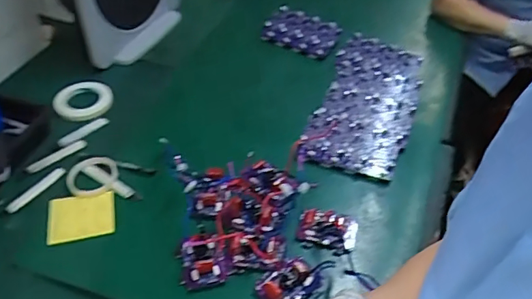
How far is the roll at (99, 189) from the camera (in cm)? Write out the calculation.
Endpoints: (66, 176), (118, 176)
Physical size ≈ 9.8 cm
Apparent size = 118 − 66 = 52 px
Focal length ≈ 500 px
Depth = focal length × physical size ÷ apparent size = 500 × 9.8 ÷ 52 = 94.2 cm
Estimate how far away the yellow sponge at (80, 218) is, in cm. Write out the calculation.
Endpoints: (47, 222), (115, 213)
Physical size ≈ 12.1 cm
Apparent size = √((115 − 47)² + (222 − 213)²) = 69 px
Depth = focal length × physical size ÷ apparent size = 500 × 12.1 ÷ 69 = 87.7 cm
